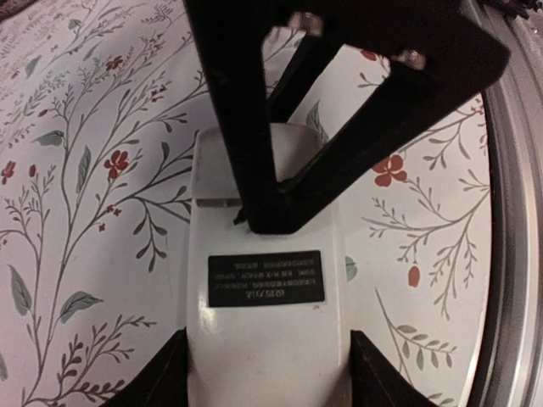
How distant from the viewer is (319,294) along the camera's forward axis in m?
0.087

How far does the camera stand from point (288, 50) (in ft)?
0.518

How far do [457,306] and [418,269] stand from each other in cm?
2.5

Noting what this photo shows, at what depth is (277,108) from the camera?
0.120 m

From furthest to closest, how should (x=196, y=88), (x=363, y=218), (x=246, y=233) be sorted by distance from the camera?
(x=196, y=88), (x=363, y=218), (x=246, y=233)

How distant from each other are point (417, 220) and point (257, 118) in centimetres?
9.1

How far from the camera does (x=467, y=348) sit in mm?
90

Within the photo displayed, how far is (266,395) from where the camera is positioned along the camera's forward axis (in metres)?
0.074

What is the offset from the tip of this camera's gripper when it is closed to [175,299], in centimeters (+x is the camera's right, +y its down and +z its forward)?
(-3.7, -1.2, 1.2)

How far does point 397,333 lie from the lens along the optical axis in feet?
0.315

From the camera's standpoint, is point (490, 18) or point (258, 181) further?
point (490, 18)

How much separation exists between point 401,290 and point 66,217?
0.520 ft

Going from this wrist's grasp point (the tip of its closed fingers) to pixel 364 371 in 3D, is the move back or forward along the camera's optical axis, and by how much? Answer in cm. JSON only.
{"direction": "back", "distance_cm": 2.2}

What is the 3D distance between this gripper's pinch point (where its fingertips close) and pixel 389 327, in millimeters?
46

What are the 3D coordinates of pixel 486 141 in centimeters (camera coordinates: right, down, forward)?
(12.1, -3.3, 12.8)

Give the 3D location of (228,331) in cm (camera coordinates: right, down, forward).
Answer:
(-1.3, 4.1, 8.3)

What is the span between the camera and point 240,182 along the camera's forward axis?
7.2 cm

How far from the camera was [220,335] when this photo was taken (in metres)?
0.082

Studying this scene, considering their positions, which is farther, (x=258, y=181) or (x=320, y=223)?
(x=320, y=223)

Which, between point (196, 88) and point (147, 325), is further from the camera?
point (196, 88)

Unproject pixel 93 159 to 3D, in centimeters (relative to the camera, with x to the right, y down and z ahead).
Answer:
(-9.4, -2.1, 13.4)

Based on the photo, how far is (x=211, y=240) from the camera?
9.4cm

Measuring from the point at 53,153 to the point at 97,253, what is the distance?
0.078 meters

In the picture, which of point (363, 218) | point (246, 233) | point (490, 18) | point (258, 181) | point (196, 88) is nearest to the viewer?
point (258, 181)

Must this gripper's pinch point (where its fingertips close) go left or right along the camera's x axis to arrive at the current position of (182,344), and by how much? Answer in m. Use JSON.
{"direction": "left", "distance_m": 0.028}

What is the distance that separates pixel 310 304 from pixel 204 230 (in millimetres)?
43
